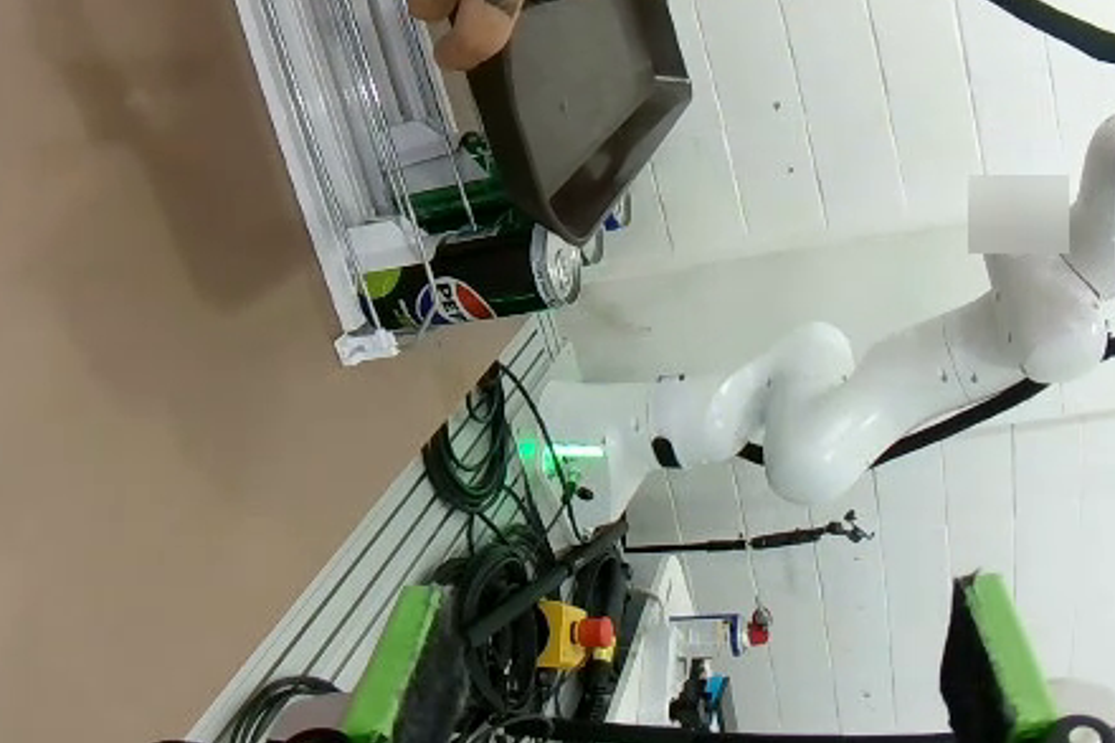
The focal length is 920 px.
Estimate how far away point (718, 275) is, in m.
2.139
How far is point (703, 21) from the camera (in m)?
1.943
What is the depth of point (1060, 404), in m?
1.987
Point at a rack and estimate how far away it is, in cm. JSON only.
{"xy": [358, 105], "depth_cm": 60.6}
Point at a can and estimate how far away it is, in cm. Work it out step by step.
Location: (515, 270)
Endpoints: (368, 295), (580, 259)
Size in pixels = √((580 - 368)² + (295 - 259)²) = 215 px
True size ≈ 13.5 cm
Depth = focal length · true size / size in pixels = 920 · 13.5 / 215 = 57.8 cm
